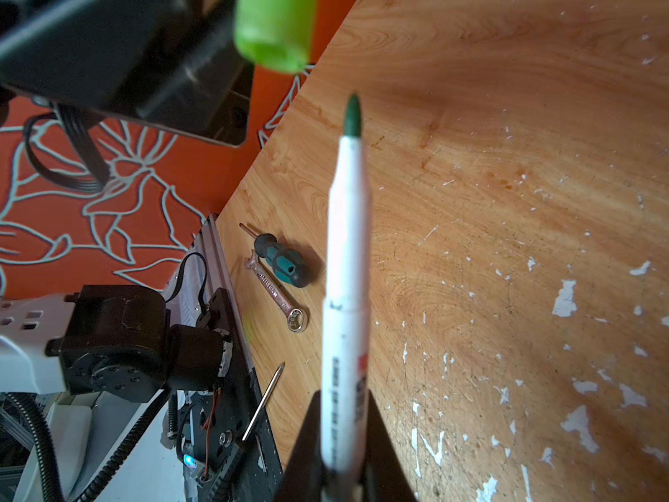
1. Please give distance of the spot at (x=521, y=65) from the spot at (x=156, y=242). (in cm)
61.7
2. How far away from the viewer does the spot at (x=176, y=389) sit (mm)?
305
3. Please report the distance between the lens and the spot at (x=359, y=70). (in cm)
37.5
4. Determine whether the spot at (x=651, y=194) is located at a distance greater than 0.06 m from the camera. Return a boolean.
True
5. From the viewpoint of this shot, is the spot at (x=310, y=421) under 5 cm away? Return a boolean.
False
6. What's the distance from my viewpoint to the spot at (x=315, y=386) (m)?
0.245
